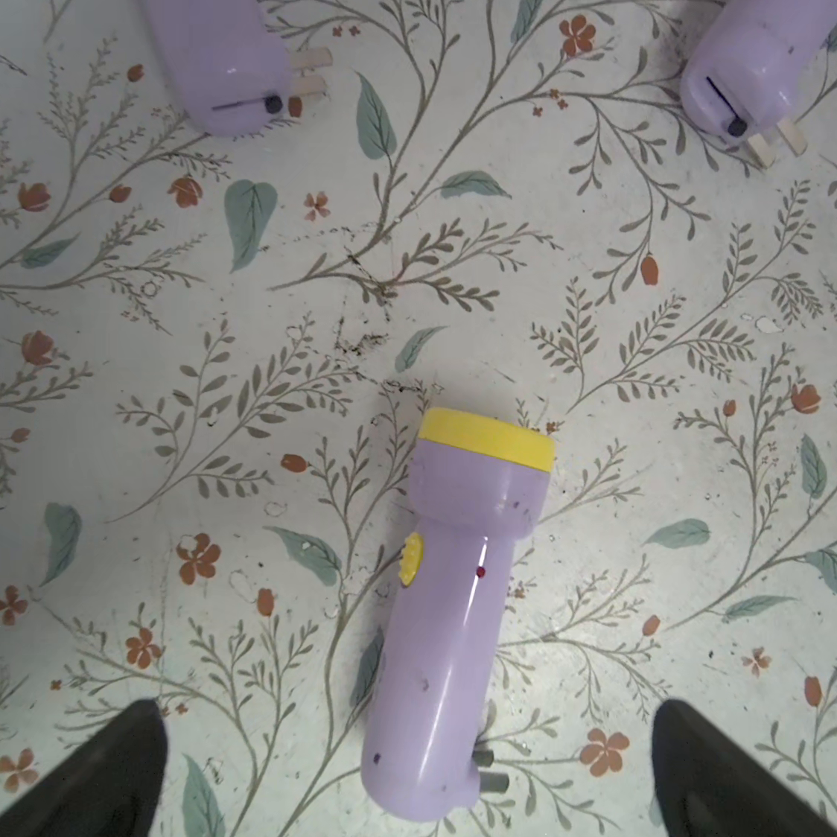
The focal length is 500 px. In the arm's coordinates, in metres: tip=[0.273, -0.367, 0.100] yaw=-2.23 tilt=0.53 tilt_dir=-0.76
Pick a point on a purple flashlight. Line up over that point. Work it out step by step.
Purple flashlight: at (451, 610)
Spot straight below the gripper: (407, 625)
Gap right in the image ≈ 0.013 m
Gap up in the image ≈ 0.004 m
Image right, in the arm's axes = (cos(yaw), sin(yaw)) = (cos(-2.23), sin(-2.23)) = (-0.612, -0.790)
Image up, in the arm's axes = (-sin(yaw), cos(yaw)) = (0.790, -0.612)
Move = gap right * image right + gap up * image up = 0.013 * (-0.612, -0.790) + 0.004 * (0.790, -0.612) = (-0.005, -0.013) m
New position = tip + move = (0.273, -0.367) + (-0.005, -0.013) = (0.268, -0.380) m
Distance to move = sqrt((-0.005)^2 + (-0.013)^2) = 0.014 m
Lined up to begin with (within 0.02 m)? 0.014 < 0.02, so yes
